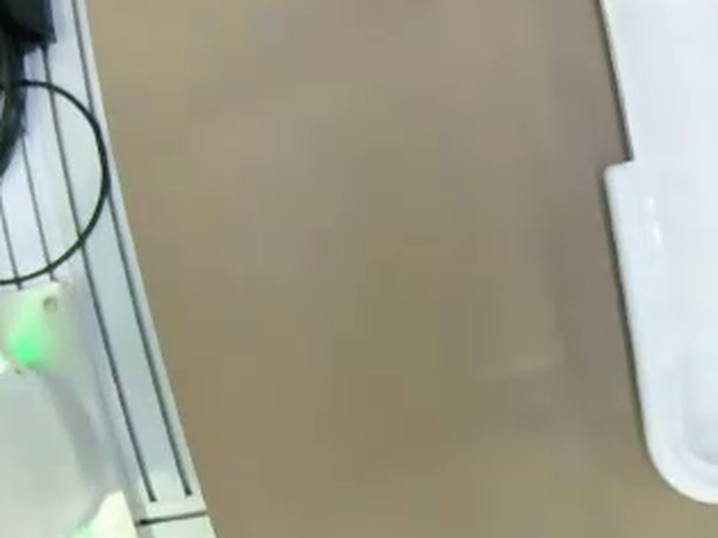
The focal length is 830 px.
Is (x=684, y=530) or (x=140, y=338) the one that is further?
(x=140, y=338)

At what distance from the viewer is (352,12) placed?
40.1cm

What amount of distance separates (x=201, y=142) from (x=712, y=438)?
30.3cm

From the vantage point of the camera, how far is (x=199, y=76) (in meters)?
0.411

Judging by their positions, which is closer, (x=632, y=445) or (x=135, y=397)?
(x=632, y=445)

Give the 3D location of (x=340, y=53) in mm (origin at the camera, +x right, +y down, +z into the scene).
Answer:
(-10, -107, 403)

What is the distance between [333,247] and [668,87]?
185mm

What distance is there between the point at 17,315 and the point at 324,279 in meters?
0.291

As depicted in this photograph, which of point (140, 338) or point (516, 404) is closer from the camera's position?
point (516, 404)

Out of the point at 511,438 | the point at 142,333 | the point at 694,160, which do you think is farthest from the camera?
the point at 142,333

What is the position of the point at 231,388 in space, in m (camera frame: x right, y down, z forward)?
(-0.068, 0.062, 0.430)

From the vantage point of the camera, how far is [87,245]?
1.903 ft

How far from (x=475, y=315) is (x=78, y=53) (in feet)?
1.144

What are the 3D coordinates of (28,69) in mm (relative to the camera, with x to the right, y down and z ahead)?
(-243, -149, 565)

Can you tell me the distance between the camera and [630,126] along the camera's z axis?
37.3 cm

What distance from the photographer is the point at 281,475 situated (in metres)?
0.433

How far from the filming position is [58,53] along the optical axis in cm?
56.2

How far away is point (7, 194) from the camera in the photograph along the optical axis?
1.903ft

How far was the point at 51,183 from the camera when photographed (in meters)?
0.577

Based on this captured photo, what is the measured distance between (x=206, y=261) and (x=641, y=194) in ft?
0.717

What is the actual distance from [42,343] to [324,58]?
1.060 feet

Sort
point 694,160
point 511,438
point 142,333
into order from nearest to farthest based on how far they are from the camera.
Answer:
point 694,160 < point 511,438 < point 142,333

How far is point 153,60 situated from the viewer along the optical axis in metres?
0.413
